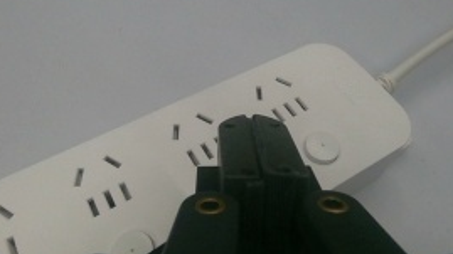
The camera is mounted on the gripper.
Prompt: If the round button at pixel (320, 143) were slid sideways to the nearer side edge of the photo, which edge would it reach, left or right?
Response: right

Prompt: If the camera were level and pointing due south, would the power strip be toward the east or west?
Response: east

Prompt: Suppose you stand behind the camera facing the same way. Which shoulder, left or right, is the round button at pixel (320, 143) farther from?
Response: left

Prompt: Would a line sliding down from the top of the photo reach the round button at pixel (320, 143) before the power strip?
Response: yes

